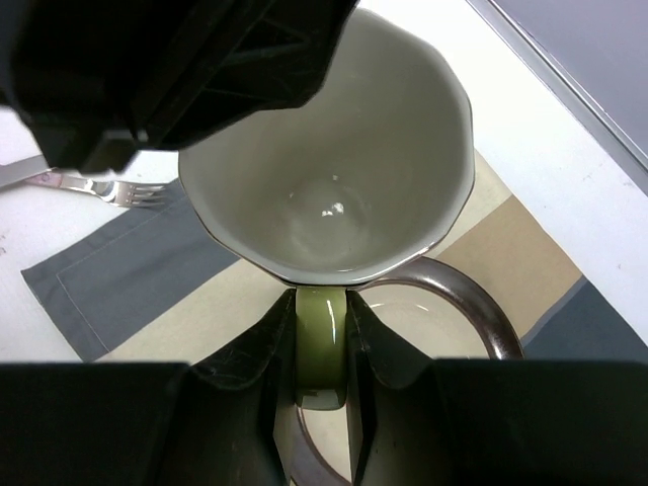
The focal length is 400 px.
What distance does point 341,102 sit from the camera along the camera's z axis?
0.136 m

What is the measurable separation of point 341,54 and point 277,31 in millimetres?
45

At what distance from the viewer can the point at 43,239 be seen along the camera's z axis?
0.346 m

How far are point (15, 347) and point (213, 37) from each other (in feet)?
1.220

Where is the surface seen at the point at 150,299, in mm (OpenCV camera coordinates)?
(-147, 50, 343)

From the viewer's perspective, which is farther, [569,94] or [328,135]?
[569,94]

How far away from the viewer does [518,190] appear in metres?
0.419

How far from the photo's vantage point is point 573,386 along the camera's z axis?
1.26 inches

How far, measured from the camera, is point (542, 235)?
399mm

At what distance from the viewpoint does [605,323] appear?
0.388m

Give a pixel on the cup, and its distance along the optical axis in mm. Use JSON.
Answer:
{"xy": [334, 152], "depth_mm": 153}

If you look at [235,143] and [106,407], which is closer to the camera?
[106,407]

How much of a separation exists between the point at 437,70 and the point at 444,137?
1.9 centimetres

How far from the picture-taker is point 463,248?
384 millimetres

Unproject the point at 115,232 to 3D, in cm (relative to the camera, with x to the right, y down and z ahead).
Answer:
(-18.2, -0.8, 35.4)

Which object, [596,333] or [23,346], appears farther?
[596,333]

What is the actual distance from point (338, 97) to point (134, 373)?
119mm

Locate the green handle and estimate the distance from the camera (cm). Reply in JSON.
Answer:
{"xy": [322, 349], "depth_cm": 11.5}

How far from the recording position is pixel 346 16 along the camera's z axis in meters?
0.095
